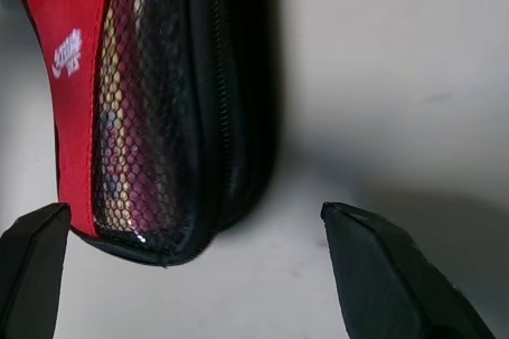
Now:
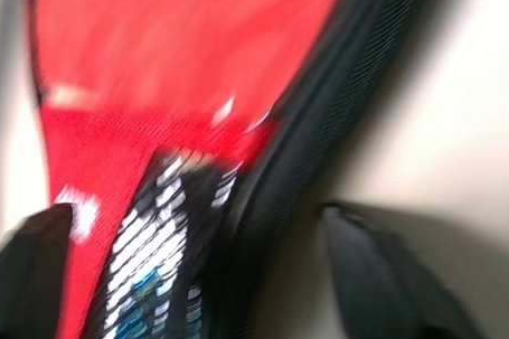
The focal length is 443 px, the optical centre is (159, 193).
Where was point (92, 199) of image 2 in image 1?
hidden
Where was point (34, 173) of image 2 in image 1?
hidden
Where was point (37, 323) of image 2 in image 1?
on the gripper
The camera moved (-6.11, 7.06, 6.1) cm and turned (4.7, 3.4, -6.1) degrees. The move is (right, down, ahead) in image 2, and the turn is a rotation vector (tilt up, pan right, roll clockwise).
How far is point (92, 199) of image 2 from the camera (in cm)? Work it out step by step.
Same point in image 1: hidden, so can't triangulate
Depth by eye ~ 16.1 cm
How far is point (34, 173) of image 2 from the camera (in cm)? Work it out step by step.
Same point in image 1: hidden, so can't triangulate
Depth by eye ~ 24.9 cm
